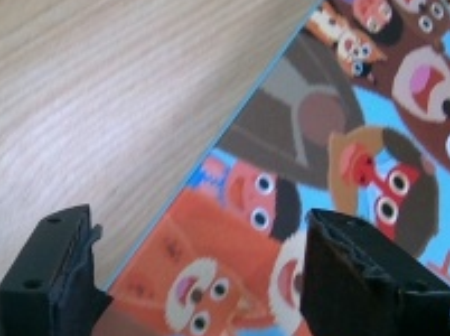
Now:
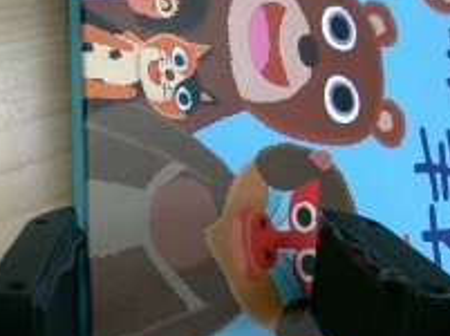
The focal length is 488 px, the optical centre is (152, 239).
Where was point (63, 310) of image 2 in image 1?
on the gripper
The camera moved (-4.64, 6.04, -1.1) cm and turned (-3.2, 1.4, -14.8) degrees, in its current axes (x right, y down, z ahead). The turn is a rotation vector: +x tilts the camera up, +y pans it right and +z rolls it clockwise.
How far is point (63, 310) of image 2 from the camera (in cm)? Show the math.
Same point in image 1: it moves with the camera, so can't triangulate
Depth ≈ 7.9 cm
